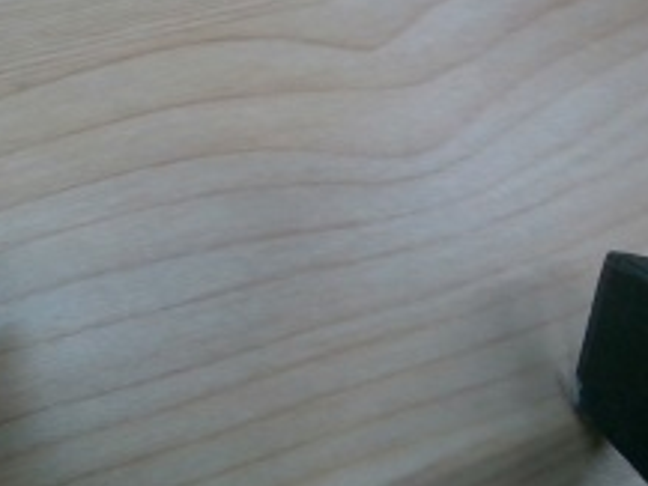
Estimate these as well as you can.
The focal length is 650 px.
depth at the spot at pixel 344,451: 0.096m
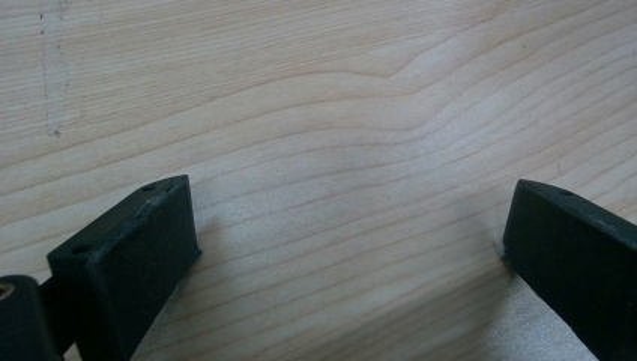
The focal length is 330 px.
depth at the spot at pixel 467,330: 0.089m
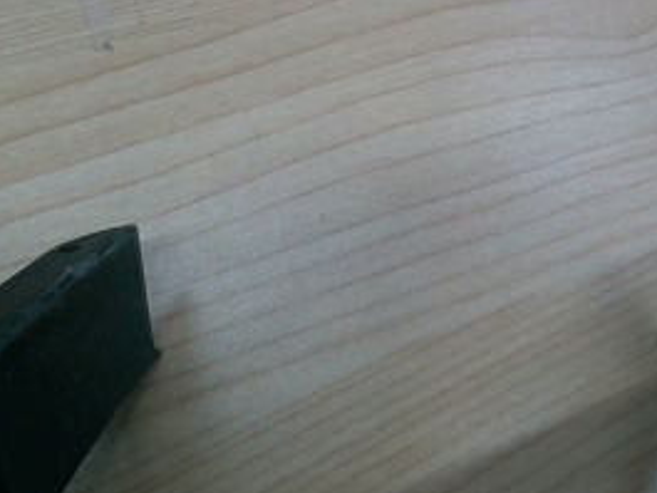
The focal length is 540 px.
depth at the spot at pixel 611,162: 0.109m
